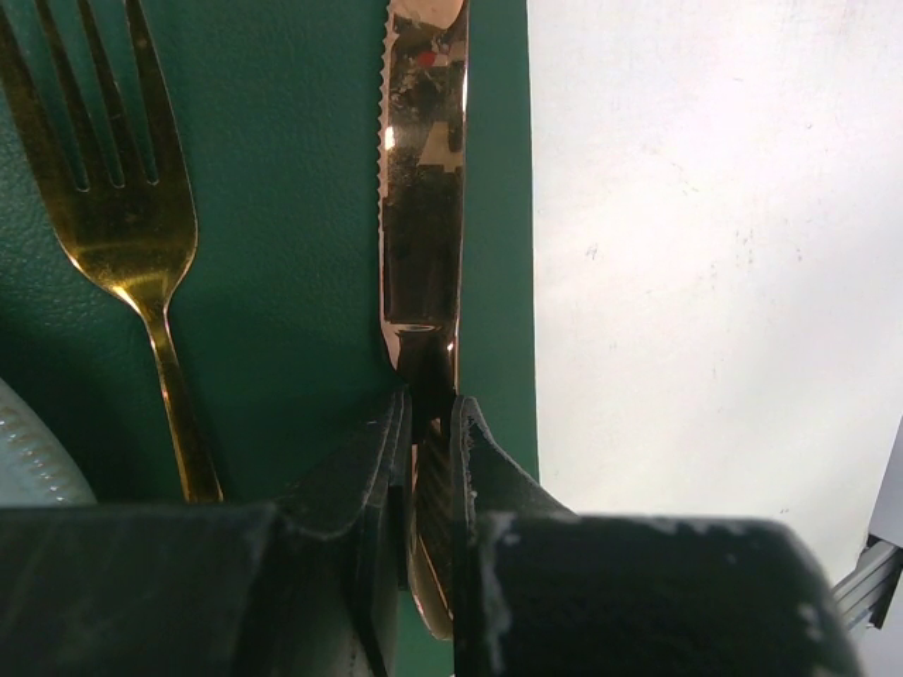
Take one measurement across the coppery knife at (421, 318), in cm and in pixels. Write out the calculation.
Actual size ≈ 1.9 cm
Opposite edges: (381, 317), (457, 319)
Apparent size = √((457 − 381)² + (319 − 317)²) = 76 px
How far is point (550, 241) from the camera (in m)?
0.15
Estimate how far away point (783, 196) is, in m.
0.20
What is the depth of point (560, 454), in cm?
19.1
